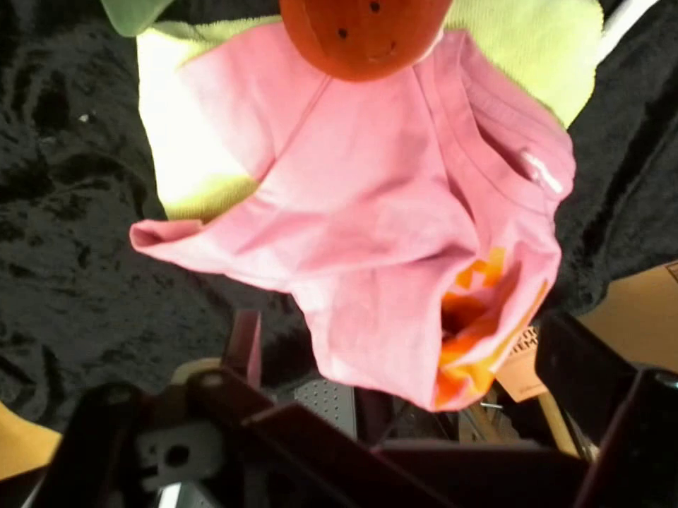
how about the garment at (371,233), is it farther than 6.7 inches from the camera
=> Yes.
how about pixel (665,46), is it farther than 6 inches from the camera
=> Yes.
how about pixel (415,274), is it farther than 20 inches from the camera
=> No.
